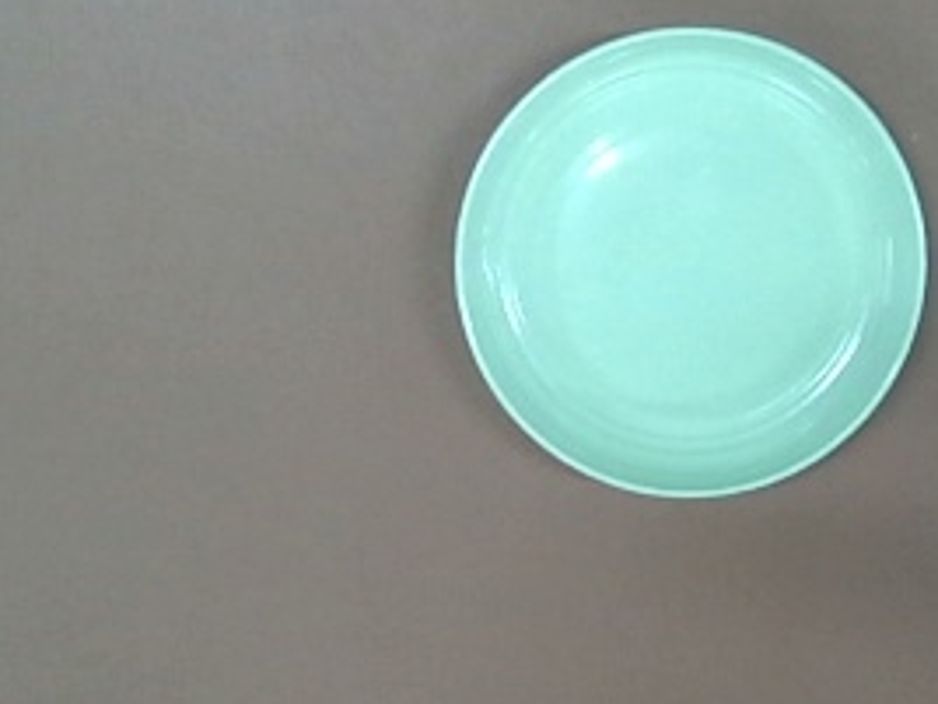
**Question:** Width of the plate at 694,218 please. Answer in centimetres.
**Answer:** 20.0

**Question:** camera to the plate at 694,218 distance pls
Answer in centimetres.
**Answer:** 59.5

